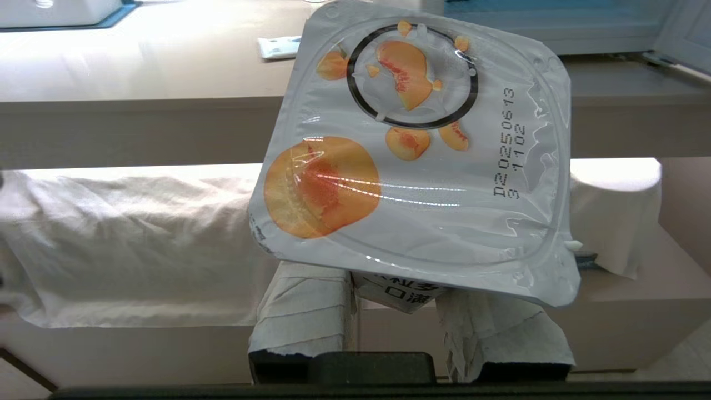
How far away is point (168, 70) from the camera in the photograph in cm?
49.6

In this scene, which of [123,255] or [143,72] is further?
[123,255]

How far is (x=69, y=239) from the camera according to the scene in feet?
2.464

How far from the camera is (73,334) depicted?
787 millimetres

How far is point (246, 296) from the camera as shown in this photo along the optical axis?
2.526ft

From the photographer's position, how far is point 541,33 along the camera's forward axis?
19.25 inches

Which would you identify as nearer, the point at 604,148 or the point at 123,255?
the point at 604,148

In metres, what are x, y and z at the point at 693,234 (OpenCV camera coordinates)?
(0.841, 0.088, 0.892)

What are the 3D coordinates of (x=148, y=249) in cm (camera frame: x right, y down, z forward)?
(-44.4, 10.4, 75.4)

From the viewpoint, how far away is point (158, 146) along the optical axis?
48.0cm

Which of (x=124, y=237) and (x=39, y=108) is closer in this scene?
(x=39, y=108)

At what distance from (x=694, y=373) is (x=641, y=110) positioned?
1.158 m

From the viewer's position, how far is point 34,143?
0.467 m

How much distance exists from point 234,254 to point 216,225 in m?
0.070

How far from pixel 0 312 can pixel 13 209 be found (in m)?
0.230

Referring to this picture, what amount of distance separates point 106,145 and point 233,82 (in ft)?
0.630

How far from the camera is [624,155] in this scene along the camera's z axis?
0.522 m

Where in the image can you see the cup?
(414,150)
